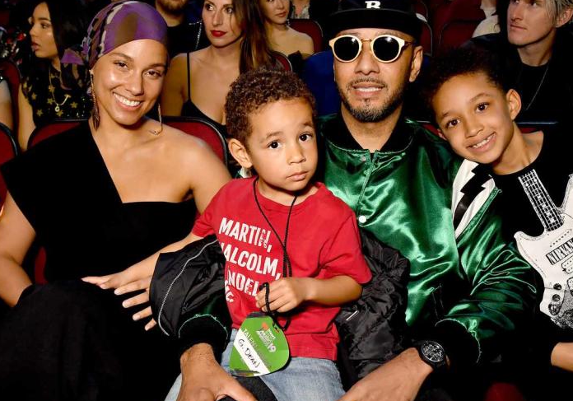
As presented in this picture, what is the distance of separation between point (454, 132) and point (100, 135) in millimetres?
1258

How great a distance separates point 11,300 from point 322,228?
1.05 meters

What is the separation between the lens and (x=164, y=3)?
4865 mm

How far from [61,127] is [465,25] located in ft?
11.8

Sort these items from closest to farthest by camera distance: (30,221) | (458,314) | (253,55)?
(458,314), (30,221), (253,55)

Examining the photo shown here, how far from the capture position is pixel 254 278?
1.68m

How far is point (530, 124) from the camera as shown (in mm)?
2035

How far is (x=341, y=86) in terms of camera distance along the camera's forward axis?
6.71 ft

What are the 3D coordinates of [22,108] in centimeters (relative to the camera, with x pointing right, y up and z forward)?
(-162, 56, 365)

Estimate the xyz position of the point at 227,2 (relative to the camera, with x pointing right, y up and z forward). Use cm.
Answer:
(-35, 119, 355)

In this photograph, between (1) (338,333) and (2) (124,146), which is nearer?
(1) (338,333)

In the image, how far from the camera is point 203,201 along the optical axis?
2.11 m

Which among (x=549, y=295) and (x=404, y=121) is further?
(x=404, y=121)

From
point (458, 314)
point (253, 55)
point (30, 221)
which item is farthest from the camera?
point (253, 55)

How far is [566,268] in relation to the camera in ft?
5.54

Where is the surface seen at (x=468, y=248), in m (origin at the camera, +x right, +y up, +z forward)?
(0.59, -0.15, 1.83)

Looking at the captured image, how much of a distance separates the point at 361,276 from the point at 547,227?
1.98ft

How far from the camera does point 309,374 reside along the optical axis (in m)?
1.56

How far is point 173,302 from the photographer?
5.62 ft

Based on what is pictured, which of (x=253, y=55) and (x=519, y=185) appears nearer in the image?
(x=519, y=185)

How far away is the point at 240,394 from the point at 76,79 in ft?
8.60

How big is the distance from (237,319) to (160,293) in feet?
0.79

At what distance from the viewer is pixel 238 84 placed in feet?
5.91
